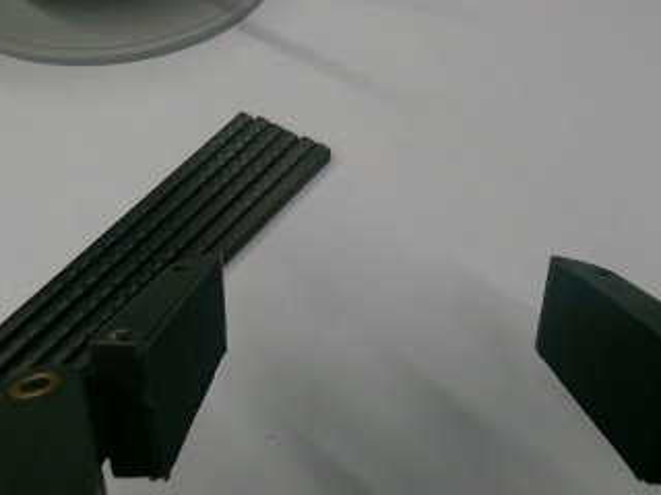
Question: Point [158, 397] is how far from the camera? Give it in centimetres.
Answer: 6.5 centimetres

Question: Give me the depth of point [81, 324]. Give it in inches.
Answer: 5.1 inches

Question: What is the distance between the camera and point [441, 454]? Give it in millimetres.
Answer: 116 millimetres

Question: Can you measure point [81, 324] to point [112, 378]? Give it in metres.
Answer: 0.079 metres

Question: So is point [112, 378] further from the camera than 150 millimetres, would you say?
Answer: No

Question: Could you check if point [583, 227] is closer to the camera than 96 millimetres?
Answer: No

